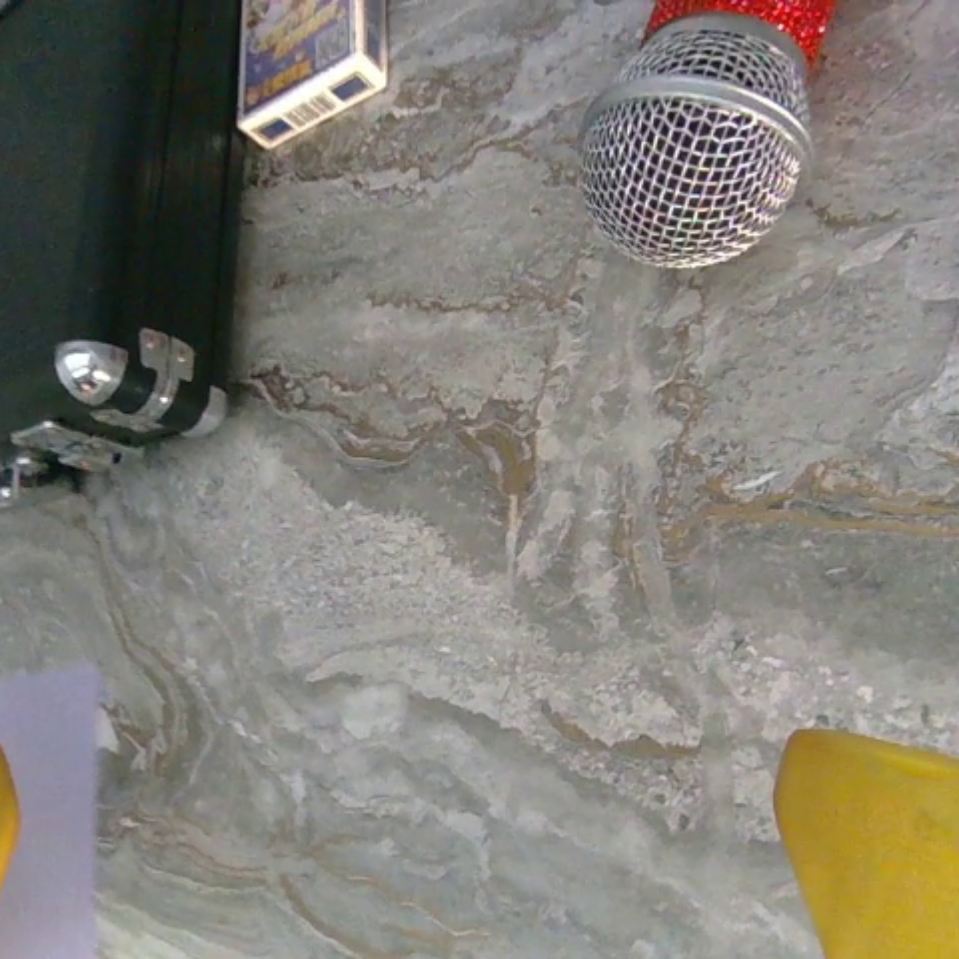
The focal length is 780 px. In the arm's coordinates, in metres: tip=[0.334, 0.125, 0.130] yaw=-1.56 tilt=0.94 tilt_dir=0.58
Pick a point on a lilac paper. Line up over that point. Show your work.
Lilac paper: pixel (40, 718)
Going straight down, the gripper lands at: (686, 745)
Error right in the picture ≈ -0.267 m
Error up in the picture ≈ 0.011 m
Picture right, in the arm's axes = (cos(yaw), sin(yaw)) = (cos(-1.56), sin(-1.56)) = (0.011, -1.000)
Picture up, in the arm's axes = (-sin(yaw), cos(yaw)) = (1.000, 0.011)
Move = error right · picture right + error up · picture up = -0.267 · (0.011, -1.000) + 0.011 · (1.000, 0.011) = (0.008, 0.267) m
Goal = tip + move = (0.334, 0.125) + (0.008, 0.267) = (0.342, 0.392) m
Distance to move = √(0.008² + 0.267²) = 0.267 m
Lined up already (within 0.02 m)? 0.267 ≥ 0.02, so no
